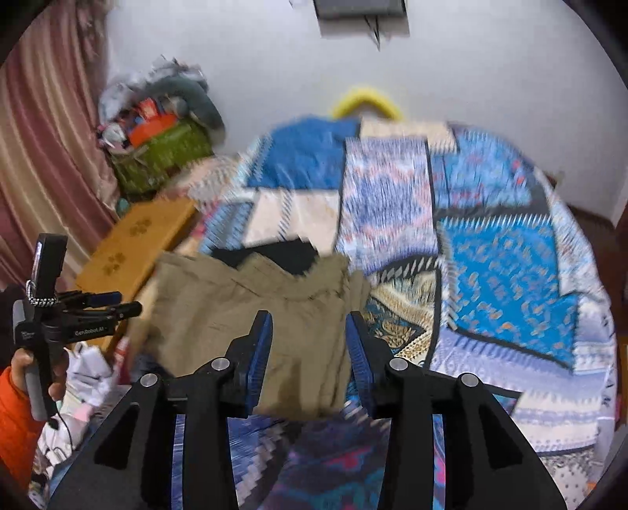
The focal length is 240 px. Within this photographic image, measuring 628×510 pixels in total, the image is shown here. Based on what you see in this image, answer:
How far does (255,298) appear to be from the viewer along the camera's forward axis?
27.4cm

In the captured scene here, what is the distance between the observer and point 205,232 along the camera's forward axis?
1.422 feet

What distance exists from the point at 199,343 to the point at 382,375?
0.798 feet

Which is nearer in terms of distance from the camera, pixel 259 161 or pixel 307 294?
pixel 307 294

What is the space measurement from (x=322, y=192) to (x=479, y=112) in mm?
1092

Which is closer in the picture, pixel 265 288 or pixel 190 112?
pixel 265 288

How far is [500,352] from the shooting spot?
160mm

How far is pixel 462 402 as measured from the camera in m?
0.054

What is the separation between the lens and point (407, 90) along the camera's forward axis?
2.880ft

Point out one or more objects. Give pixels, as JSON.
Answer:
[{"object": "bed", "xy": [510, 251]}]

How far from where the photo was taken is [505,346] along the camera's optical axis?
0.530 ft

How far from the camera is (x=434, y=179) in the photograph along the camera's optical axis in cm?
38.5

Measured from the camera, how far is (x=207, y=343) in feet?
0.806

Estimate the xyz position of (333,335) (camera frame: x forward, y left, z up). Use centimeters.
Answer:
(19.1, -2.1, -6.1)

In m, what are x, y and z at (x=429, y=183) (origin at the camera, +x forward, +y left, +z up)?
(0.390, -0.225, 0.140)

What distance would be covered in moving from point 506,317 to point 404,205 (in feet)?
0.890

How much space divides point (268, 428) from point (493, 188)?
46.6 cm

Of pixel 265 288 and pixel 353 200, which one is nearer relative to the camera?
pixel 265 288
